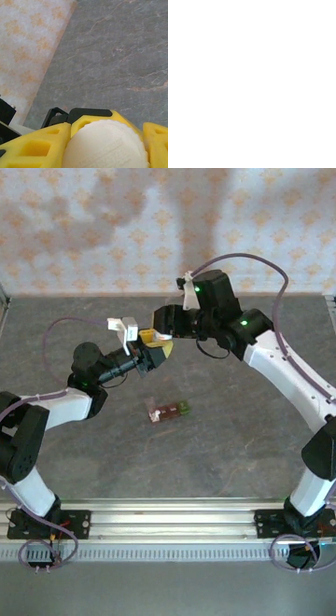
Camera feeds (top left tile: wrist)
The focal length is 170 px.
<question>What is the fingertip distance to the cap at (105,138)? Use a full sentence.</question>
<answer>Measured at the fingertips, my distance to the cap at (105,138) is 11 mm.</answer>
